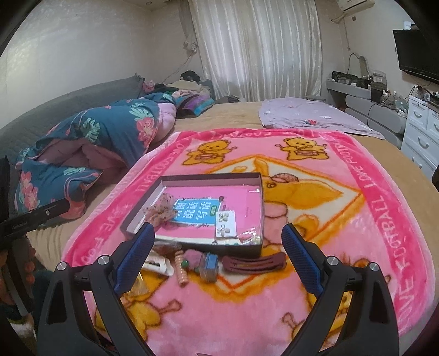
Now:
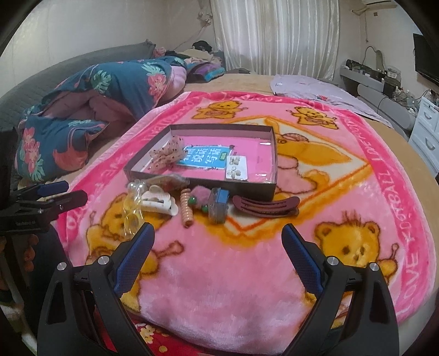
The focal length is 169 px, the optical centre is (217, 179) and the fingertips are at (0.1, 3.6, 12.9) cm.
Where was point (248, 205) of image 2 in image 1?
[237, 264]
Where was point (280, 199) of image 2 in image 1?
[268, 255]
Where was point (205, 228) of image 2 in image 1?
[198, 287]
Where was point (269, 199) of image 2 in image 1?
[258, 256]
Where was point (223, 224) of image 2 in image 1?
[215, 283]
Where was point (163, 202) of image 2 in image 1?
[159, 265]
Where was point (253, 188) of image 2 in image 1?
[241, 249]
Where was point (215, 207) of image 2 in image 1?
[206, 271]
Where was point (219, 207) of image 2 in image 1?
[209, 272]
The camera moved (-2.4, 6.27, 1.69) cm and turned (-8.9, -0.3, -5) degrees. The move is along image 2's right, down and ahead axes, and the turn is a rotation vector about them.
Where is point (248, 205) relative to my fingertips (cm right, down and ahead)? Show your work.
Match in image 1: (237, 264)
Lens distortion: too large to triangulate
Depth ≈ 25.9 cm
Right of the camera = (x − centre x) × depth ÷ focal length = (248 − 217) × 25.9 ÷ 169 = 4.8 cm
Down from the camera = (y − centre y) × depth ÷ focal length = (205 − 179) × 25.9 ÷ 169 = 4.0 cm
Offset = (right, down, depth) − fingertips = (4.8, 4.0, 25.9) − (0.1, 3.6, 12.9) = (4.7, 0.4, 13.0) cm
Is that point where the fingertips would close? no
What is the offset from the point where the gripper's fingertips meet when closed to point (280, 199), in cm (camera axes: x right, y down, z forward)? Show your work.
Match in image 1: (268, 255)
Lens distortion: too large to triangulate
Depth ≈ 25.7 cm
Right of the camera ≈ 10.1 cm
Down from the camera ≈ 3.2 cm
Offset = (right, down, depth) − fingertips = (10.1, 3.2, 25.7) − (0.1, 3.6, 12.9) = (10.0, -0.4, 12.8) cm
Is that point where the fingertips would close? no
